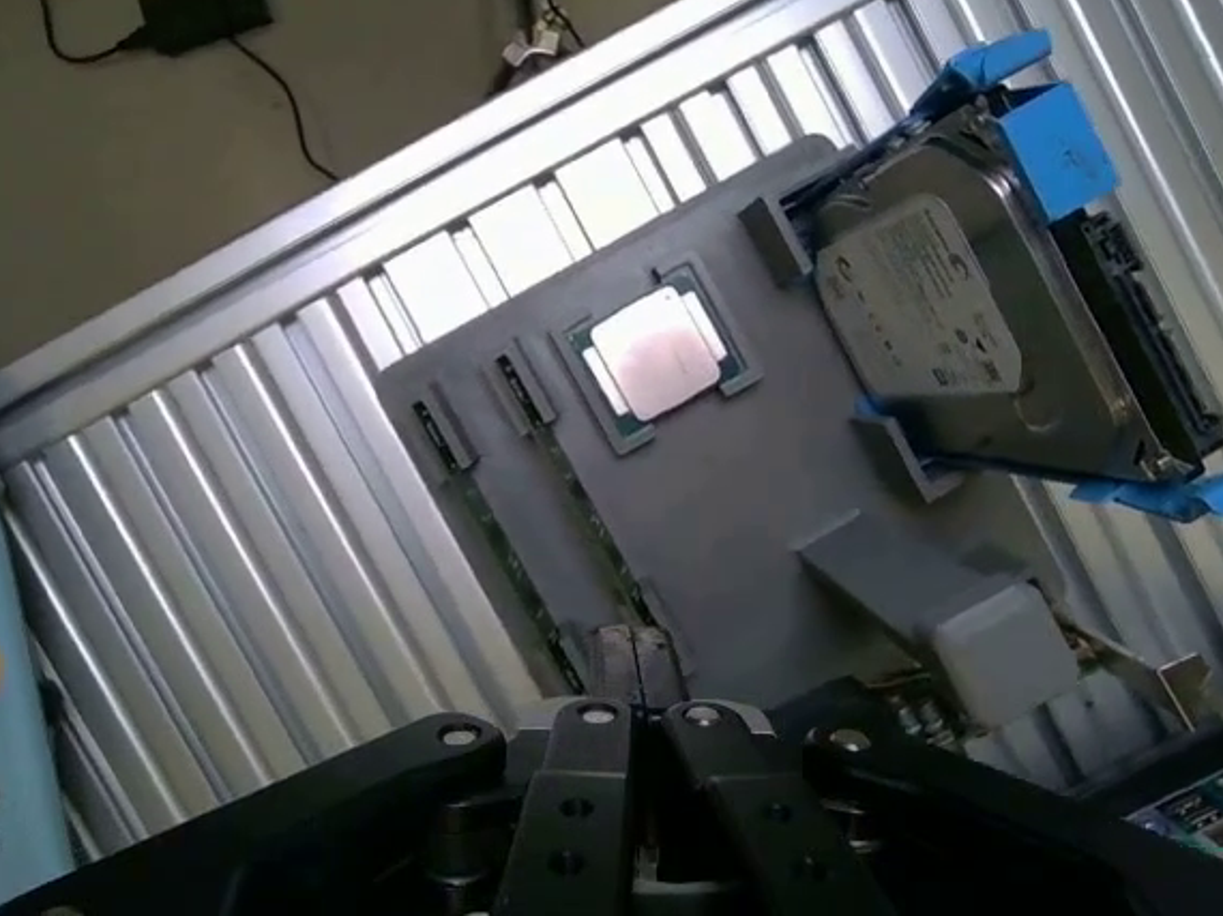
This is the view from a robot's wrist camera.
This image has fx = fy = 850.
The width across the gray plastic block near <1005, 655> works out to 2.9 cm.
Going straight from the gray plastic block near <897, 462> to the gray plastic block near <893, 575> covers 5.8 cm.
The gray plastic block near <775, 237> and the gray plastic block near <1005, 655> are 16.2 cm apart.
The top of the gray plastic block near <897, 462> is 4.5 cm above the tabletop.
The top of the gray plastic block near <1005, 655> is 14.5 cm above the tabletop.
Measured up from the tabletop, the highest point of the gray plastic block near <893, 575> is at 12.7 cm.
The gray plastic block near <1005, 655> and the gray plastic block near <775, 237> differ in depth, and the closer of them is the gray plastic block near <1005, 655>.
